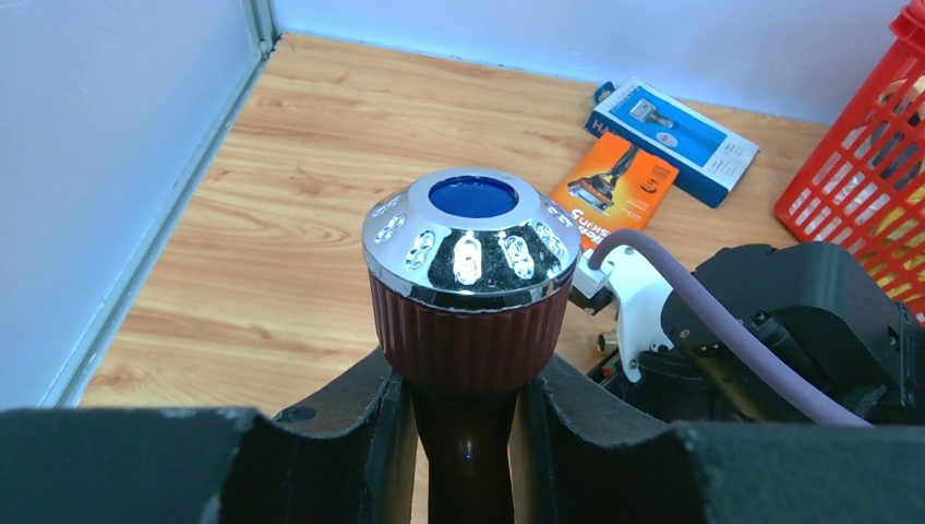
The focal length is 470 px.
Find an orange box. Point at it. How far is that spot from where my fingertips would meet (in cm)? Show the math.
Where the fingertips would meet: at (466, 321), depth ≈ 14.9 cm
Orange box: at (611, 191), depth ≈ 52.0 cm
Ahead = object depth − fingertip depth = 52.0 − 14.9 = 37.1 cm
Right of the fingertips ≈ 15.6 cm
Down from the fingertips ≈ -10.0 cm
Straight-line distance = √(ahead² + right² + down²) = √(37.1² + 15.6² + (-10.0)²) = 41.5 cm
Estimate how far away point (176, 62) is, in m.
0.49
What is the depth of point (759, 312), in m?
0.16
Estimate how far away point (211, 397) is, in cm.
36.0
